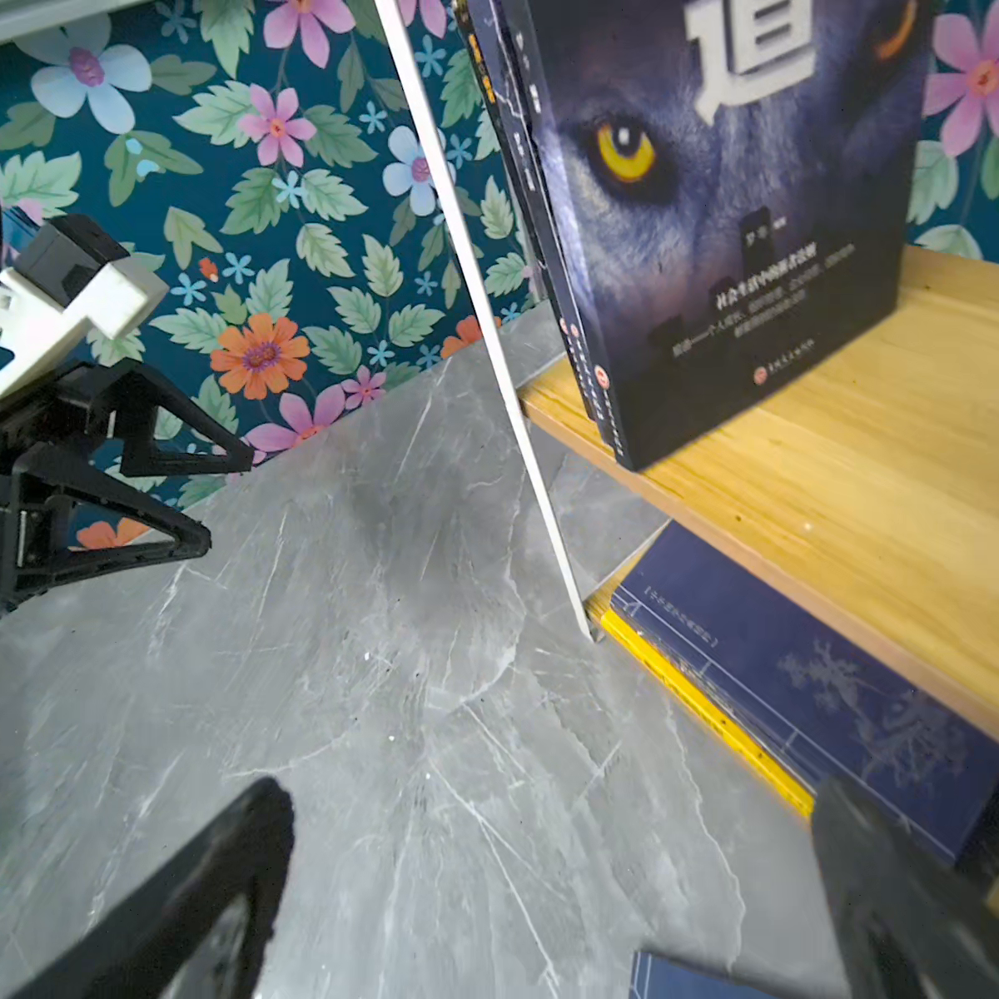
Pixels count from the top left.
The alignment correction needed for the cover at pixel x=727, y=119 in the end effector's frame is 5.8 cm to the right and 10.3 cm up.
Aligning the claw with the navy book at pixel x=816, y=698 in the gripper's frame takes 13.4 cm to the right and 12.2 cm down.
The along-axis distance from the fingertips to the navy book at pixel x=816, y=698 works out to 13.5 cm.
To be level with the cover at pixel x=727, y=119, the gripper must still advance 13.8 cm.
